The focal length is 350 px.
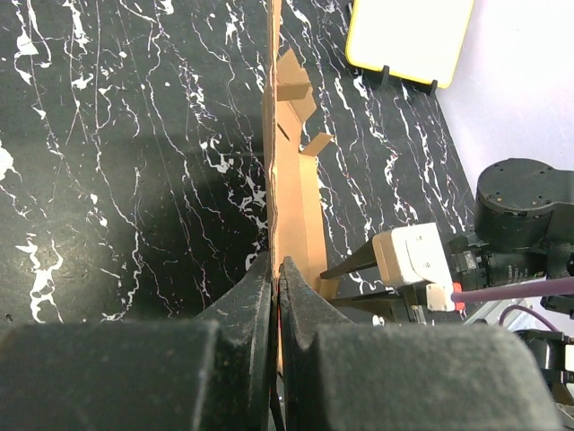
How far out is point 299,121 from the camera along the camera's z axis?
0.385m

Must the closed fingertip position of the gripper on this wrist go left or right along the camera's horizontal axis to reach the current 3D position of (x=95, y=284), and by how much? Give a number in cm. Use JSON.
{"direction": "left", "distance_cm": 15.1}

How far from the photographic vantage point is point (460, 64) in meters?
0.701

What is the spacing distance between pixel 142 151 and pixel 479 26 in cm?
67.9

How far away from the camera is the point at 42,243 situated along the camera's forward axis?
273 millimetres

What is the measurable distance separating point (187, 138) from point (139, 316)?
7.15 inches

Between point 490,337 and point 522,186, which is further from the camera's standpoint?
point 522,186

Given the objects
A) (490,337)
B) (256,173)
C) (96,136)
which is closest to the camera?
(490,337)

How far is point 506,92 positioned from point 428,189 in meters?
0.257

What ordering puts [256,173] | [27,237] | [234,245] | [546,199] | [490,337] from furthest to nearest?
[256,173] → [234,245] → [27,237] → [546,199] → [490,337]

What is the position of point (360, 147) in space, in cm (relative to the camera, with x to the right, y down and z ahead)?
(11.9, -10.5, 52.6)

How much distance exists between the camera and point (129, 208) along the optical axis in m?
0.317

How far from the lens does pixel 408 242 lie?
0.250 meters

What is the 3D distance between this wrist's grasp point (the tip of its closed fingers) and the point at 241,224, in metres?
0.234

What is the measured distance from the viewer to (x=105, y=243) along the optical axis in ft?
0.980

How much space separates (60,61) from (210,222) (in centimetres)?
19.8

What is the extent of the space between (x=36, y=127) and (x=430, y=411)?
0.351m

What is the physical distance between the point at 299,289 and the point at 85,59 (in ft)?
1.109

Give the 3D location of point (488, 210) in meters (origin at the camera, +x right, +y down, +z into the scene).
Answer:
(0.160, -0.006, 0.268)

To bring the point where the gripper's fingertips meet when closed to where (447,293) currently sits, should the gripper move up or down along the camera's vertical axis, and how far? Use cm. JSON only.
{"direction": "down", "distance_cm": 3.6}

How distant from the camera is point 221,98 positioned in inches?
15.90

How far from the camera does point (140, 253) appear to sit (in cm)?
31.3

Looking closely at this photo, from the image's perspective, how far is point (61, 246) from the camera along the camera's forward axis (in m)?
0.280

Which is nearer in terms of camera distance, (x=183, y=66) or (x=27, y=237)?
(x=27, y=237)

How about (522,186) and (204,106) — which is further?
(204,106)

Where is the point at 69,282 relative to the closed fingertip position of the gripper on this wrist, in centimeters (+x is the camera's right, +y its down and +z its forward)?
(-16.6, 3.2, 12.8)

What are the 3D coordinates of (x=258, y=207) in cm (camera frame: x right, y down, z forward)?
(-2.4, -1.1, 39.7)
